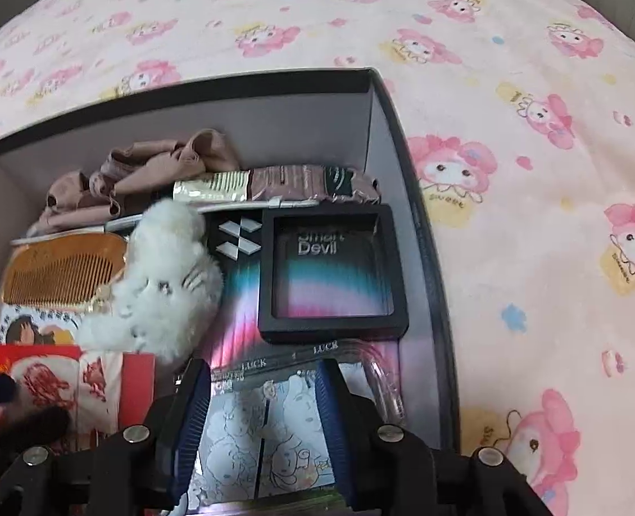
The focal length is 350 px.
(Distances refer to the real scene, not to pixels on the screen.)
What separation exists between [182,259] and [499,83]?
0.362 m

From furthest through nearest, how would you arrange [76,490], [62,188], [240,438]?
[62,188] > [240,438] > [76,490]

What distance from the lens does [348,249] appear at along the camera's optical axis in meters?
0.185

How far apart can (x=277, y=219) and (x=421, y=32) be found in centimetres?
35.8

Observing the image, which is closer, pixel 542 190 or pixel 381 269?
pixel 381 269

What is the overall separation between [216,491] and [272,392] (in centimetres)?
5.2

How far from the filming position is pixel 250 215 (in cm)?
19.9

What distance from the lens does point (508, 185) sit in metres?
0.245

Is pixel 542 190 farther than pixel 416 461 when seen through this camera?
Yes

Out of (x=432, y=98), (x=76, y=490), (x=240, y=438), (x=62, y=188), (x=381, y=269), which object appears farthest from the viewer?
(x=432, y=98)

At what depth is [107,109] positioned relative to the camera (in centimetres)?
17.5

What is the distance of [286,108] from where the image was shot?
19.3 cm

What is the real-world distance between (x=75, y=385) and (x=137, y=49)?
45.6 centimetres

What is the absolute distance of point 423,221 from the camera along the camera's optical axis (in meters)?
0.124

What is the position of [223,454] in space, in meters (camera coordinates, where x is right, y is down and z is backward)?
(-0.038, 0.085, -0.128)

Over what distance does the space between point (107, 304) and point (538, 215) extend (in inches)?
11.59

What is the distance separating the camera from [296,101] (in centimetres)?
18.9

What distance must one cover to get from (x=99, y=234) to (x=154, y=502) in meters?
0.180

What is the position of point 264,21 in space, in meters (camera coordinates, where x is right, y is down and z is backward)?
(-0.057, -0.322, -0.388)

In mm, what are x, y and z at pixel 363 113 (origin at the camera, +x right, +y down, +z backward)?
(30, -87, -198)

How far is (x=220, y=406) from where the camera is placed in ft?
0.455

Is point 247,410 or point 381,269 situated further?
point 381,269

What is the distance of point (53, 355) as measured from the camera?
136mm
